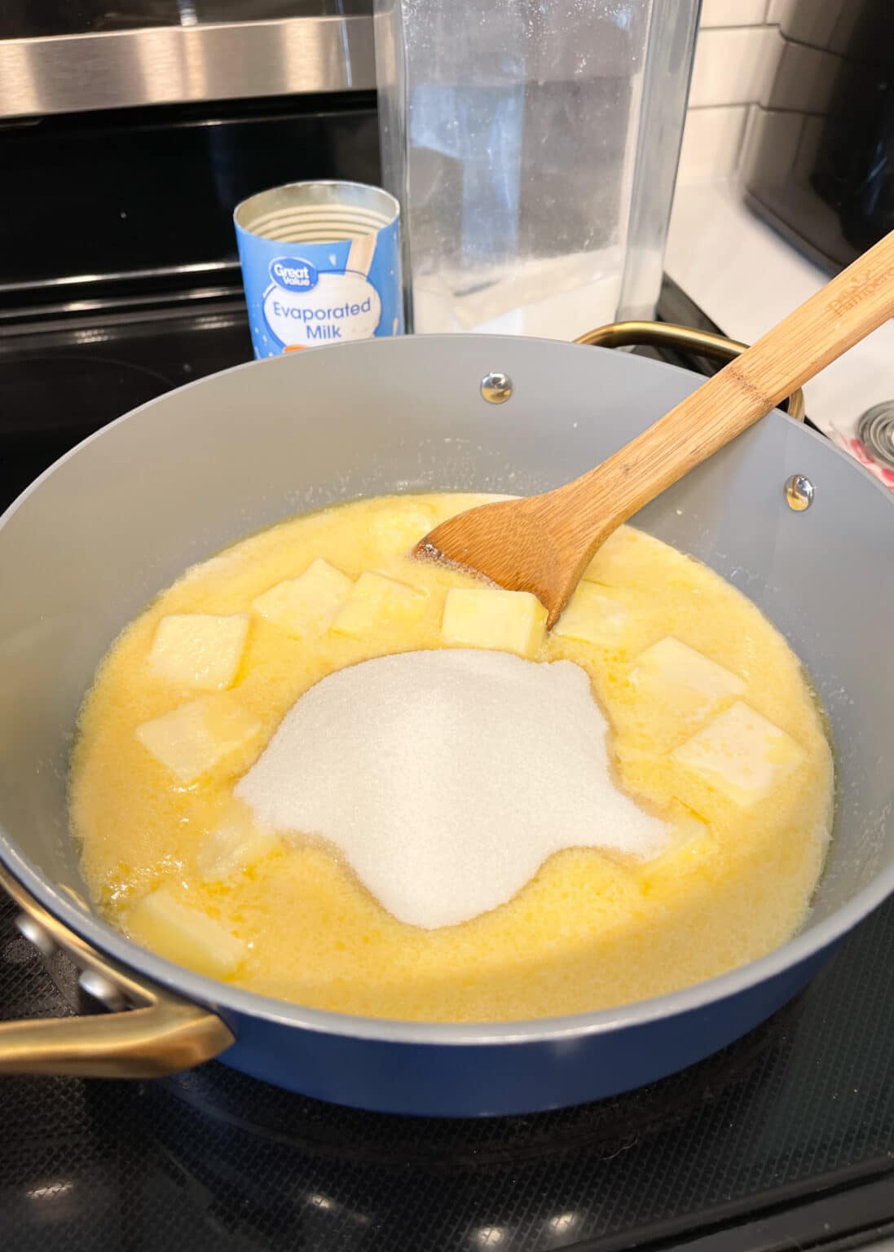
Hey, how wide's the butter cube seen at (740, 754)?
Options: 4cm | 6cm
Answer:
4cm
how long the sugar pile in real life
Options: 8cm | 4cm | 2cm | 14cm
Answer:
14cm
Give your best guess for how wide the evaporated milk can is.
Options: 8cm | 2cm | 4cm
Answer:
8cm
So how far away from us is the butter cube seen at (740, 754) in this picture?
Options: 32cm | 50cm | 20cm | 13cm
Answer:
50cm
How far does the sugar pile lie from the point of view of this shot?
Options: 98cm | 48cm
Answer:
48cm
